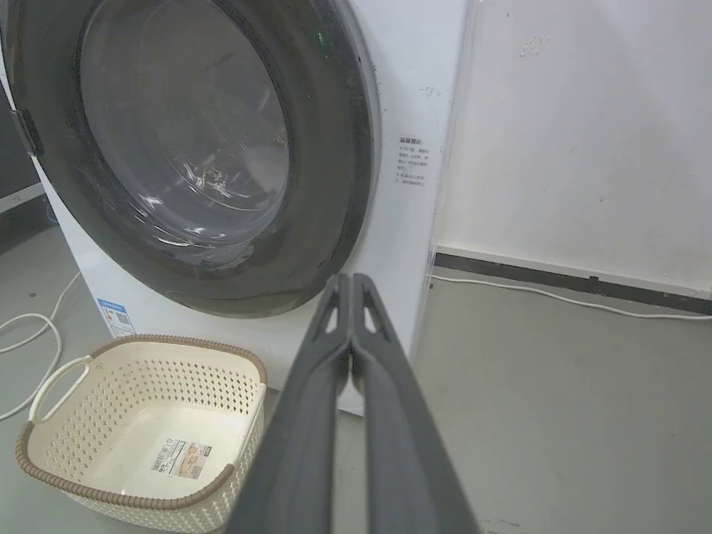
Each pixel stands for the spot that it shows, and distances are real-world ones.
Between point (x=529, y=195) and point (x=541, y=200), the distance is 3.0 centimetres.
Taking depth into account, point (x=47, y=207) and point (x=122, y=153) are 100.9 centimetres apart.
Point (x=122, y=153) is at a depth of 49.1 centimetres.
